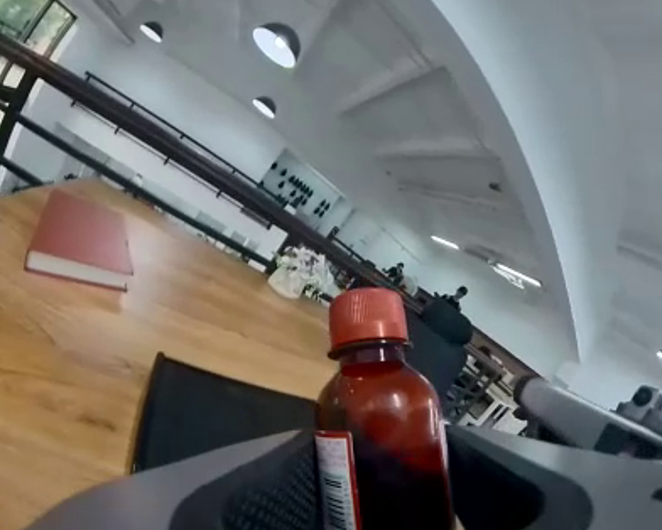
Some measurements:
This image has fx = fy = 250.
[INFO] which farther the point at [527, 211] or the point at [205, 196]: the point at [205, 196]
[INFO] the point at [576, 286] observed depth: 199 centimetres
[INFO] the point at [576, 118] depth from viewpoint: 127 centimetres
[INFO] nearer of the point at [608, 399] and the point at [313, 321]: the point at [313, 321]
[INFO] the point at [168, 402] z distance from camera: 20 centimetres
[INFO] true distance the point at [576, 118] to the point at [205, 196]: 697 centimetres
